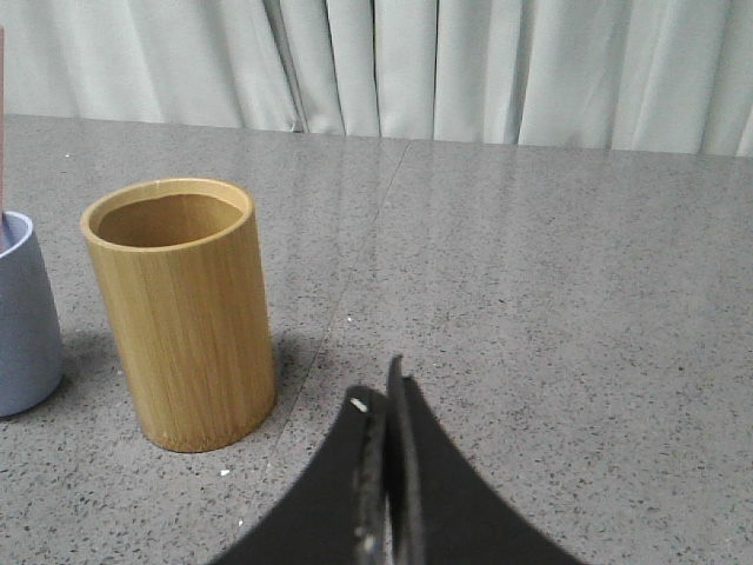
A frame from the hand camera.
Looking through the camera, the bamboo holder at column 177, row 332 is about 280 mm away.
In the real world, the longest dimension of the bamboo holder at column 177, row 332 is about 151 mm.
